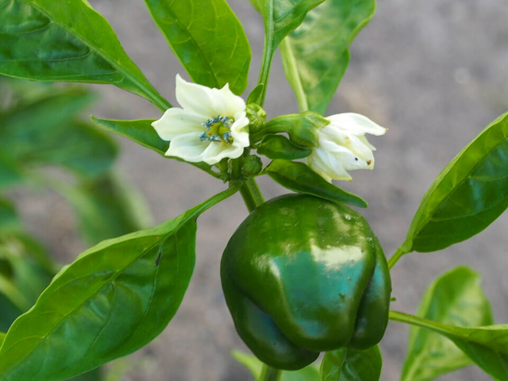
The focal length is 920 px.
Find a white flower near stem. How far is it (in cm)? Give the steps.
Location: (205, 124)
Endpoints: (155, 120), (247, 129)
Span in pixels = sqrt((247 - 155)^2 + (129 - 120)^2) = 92 px
Actual span: about 2.8 cm
Depth = focal length * actual span / span in pixels = 920 * 2.8 / 92 = 28.0 cm
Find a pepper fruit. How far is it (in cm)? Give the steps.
Location: (305, 280)
Endpoints: (244, 221), (373, 345)
Span in pixels = sqrt((373 - 244)^2 + (345 - 221)^2) = 179 px
Actual span: about 5.3 cm
Depth = focal length * actual span / span in pixels = 920 * 5.3 / 179 = 27.2 cm
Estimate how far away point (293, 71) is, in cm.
34.5
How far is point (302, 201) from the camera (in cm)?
28.2
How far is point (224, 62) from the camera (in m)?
0.300
